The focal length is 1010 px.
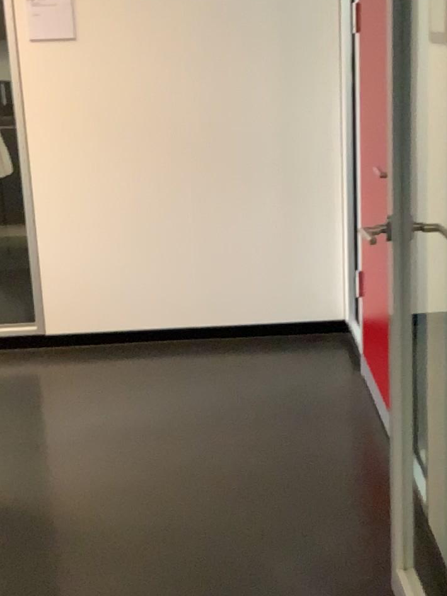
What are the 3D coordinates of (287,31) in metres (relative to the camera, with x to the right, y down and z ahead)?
(0.30, -1.25, 4.69)

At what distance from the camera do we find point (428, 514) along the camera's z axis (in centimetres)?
281

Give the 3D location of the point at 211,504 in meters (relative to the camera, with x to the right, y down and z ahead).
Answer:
(-0.04, 0.68, 3.39)

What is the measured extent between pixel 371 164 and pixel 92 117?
4.89 feet

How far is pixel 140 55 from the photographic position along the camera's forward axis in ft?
15.4

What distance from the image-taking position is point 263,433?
3.94 meters

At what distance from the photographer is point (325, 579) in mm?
2909

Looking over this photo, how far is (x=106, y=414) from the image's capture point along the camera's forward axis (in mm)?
4181

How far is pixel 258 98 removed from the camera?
4.76 meters

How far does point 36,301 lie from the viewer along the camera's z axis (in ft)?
16.5

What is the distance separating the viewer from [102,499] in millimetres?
3457

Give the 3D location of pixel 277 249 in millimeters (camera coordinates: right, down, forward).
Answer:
(265, -239, 4952)

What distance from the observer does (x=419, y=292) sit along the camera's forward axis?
2.70 m
